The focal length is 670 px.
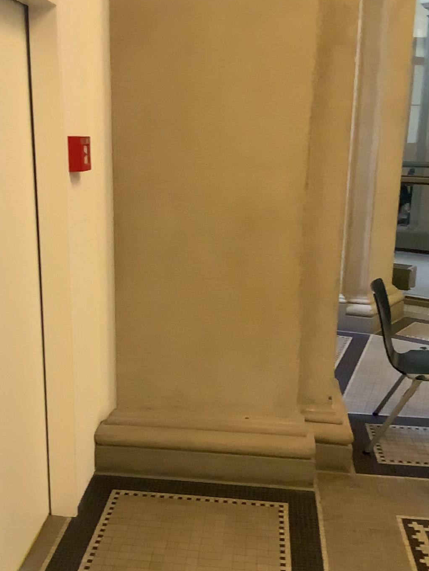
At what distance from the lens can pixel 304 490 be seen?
3024mm

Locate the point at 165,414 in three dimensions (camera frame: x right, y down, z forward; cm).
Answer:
(-23, 61, 314)

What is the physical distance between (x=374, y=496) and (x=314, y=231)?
120 cm

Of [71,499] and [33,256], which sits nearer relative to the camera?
[33,256]

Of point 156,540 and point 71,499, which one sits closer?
point 156,540

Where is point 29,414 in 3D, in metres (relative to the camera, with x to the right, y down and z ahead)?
(-0.71, 0.50, 2.56)

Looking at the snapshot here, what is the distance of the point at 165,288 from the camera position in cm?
303

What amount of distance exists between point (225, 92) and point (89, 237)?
87 cm

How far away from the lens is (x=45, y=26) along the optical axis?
2.39 meters

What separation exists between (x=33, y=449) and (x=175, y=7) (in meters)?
1.87

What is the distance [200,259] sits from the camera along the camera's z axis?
2.98 metres

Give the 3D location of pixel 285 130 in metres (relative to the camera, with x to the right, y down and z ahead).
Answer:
(0.30, -0.65, 2.82)

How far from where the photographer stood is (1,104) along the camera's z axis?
2.13m

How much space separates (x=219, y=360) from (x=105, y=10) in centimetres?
160

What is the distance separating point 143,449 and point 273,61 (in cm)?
181

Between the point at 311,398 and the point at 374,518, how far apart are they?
0.62 meters

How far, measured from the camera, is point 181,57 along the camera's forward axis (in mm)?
2786

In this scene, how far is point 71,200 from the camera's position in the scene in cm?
274

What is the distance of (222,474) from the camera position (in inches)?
121

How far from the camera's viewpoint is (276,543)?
8.66ft
